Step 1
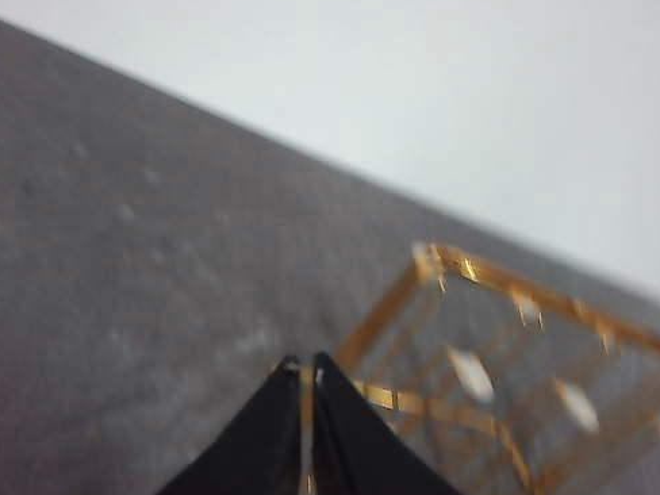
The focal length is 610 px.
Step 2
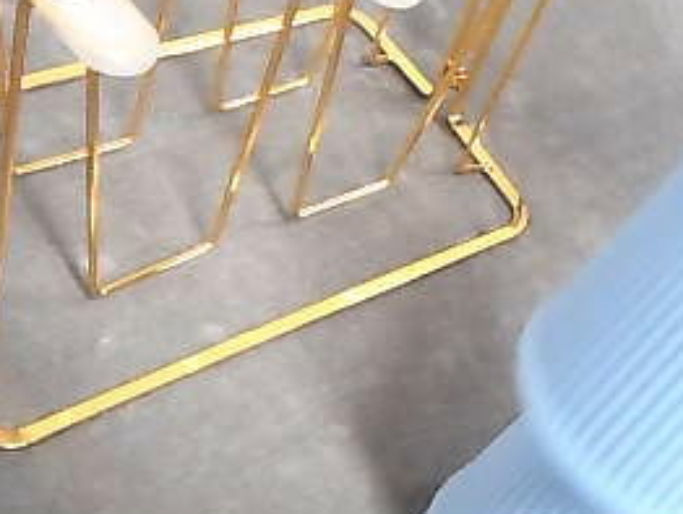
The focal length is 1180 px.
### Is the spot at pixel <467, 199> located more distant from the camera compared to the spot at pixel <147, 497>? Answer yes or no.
Yes

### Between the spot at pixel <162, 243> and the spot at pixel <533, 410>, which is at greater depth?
spot at pixel <162, 243>

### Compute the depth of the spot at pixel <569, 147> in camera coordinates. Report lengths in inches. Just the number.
20.4

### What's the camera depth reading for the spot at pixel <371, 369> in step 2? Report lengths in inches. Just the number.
16.5

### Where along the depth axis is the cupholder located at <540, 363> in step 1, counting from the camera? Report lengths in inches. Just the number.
27.5

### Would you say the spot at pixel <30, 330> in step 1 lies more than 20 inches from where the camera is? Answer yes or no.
No

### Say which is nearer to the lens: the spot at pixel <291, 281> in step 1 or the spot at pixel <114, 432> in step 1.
spot at pixel <114, 432> in step 1

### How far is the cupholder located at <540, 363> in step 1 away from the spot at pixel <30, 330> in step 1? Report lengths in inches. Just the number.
21.0

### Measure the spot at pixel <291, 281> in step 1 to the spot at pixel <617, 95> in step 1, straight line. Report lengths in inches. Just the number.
21.6

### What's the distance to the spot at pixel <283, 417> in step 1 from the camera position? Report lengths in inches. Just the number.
3.8

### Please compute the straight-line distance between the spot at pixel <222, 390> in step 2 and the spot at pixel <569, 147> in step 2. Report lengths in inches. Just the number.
8.1

